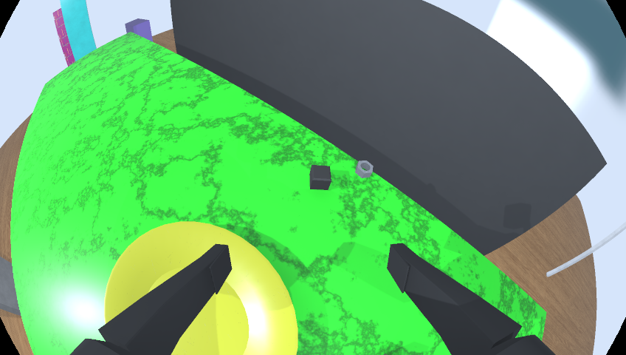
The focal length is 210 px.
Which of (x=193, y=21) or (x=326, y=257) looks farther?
(x=193, y=21)

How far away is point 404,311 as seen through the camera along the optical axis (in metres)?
0.17

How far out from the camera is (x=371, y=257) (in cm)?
19.7

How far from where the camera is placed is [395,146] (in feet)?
1.66

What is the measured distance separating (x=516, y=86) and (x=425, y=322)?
40.9 centimetres

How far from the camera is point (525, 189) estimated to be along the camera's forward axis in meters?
0.31

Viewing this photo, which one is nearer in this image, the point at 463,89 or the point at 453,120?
the point at 463,89

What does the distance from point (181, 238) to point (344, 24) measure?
19.35 inches

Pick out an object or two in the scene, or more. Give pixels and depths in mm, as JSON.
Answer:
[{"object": "block", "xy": [320, 177], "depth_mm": 220}, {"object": "plate", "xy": [229, 314], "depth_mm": 142}, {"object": "nut", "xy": [365, 166], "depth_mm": 262}]

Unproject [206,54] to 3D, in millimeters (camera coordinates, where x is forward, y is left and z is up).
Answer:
(778, 488, 562)

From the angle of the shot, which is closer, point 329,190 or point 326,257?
point 326,257

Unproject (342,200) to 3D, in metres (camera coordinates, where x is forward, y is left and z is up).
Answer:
(0.232, -0.032, -0.026)

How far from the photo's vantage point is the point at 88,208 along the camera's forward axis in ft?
0.52

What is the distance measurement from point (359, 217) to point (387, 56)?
35.2 cm

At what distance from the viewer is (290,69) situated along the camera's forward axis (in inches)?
22.22

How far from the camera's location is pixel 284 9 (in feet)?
1.45

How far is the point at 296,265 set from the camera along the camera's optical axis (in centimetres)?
18.2

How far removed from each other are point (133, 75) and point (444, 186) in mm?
822
